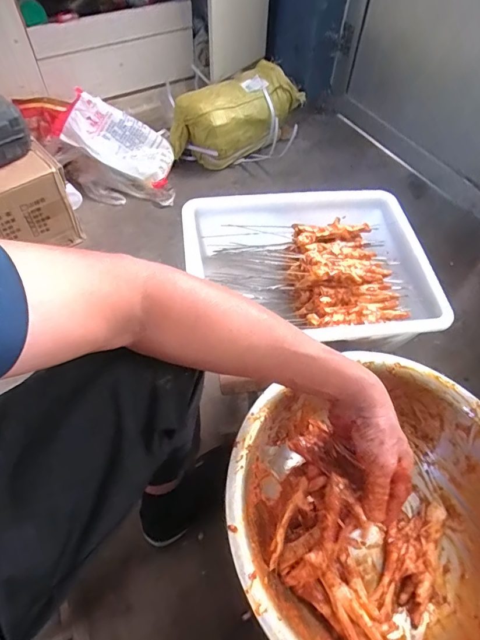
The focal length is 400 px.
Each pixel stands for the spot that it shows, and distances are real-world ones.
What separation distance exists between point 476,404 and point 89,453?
0.411 metres

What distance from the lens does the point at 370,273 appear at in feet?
1.993

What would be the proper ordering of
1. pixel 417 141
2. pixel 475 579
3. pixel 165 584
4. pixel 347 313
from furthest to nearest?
pixel 417 141
pixel 165 584
pixel 347 313
pixel 475 579

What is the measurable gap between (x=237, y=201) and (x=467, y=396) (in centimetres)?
43.1

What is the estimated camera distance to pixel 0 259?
0.219 m

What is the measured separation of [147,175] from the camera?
115.9 cm

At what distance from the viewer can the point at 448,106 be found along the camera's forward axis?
3.736 ft

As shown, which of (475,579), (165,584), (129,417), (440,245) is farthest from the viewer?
(440,245)

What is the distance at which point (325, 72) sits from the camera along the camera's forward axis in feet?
4.549

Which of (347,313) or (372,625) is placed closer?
(372,625)

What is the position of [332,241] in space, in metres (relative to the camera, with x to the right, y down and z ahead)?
(0.152, -0.129, 0.653)

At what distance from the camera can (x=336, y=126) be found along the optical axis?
1.429 meters

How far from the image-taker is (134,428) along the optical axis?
1.145 ft

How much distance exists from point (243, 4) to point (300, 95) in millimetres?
332

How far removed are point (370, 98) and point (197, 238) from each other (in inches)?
41.57

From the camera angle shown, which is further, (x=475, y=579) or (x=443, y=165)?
(x=443, y=165)

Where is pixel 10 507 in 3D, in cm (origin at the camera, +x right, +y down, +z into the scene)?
(-18.8, 15.4, 32.7)

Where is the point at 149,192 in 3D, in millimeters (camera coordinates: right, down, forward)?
(-264, -371, 1163)

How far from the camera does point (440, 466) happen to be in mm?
486

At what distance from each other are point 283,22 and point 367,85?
13.33 inches

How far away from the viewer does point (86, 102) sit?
3.439 ft

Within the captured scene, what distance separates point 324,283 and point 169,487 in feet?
1.218

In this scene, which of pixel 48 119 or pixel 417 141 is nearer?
pixel 48 119
